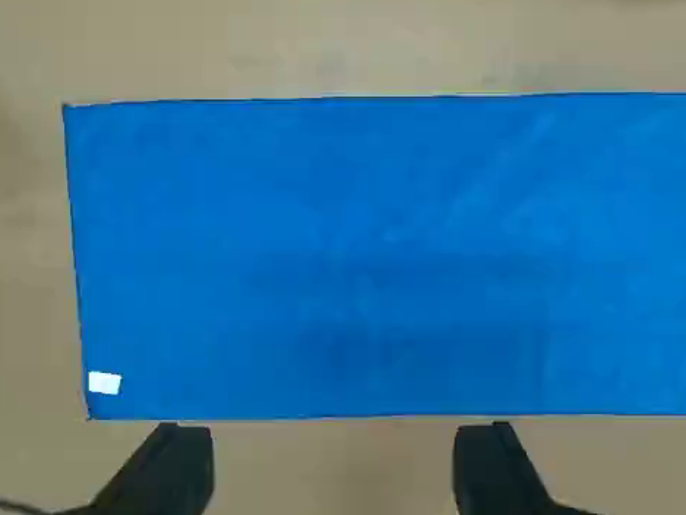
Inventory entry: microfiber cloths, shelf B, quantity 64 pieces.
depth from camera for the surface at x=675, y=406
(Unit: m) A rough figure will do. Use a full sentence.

Looking through the camera, the surface at x=675, y=406 is about 0.61 metres away.

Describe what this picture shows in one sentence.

A blue cloth with a small white tag near one corner lies spread out on a beige surface, with two dark gripper fingers at the bottom edge.

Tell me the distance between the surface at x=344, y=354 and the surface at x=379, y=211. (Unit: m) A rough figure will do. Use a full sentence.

The Euclidean distance from the surface at x=344, y=354 to the surface at x=379, y=211 measures 0.16 metres.

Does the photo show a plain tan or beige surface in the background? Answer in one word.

Yes

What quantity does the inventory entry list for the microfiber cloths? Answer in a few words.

64 pieces

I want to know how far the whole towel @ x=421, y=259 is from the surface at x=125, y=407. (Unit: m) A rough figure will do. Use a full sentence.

The segment joining the whole towel @ x=421, y=259 and the surface at x=125, y=407 has a length of 0.37 metres.

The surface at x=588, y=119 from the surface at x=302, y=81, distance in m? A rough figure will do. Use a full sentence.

distance from the surface at x=588, y=119 to the surface at x=302, y=81 is roughly 0.29 metres

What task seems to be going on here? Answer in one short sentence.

A gripper seems to be getting ready to handle or fold a cloth.

